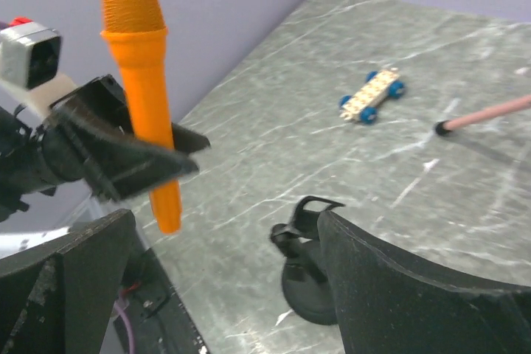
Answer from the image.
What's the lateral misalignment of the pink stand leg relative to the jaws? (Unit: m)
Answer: Something like 0.300 m to the right.
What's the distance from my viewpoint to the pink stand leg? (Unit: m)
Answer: 0.319 m or so.
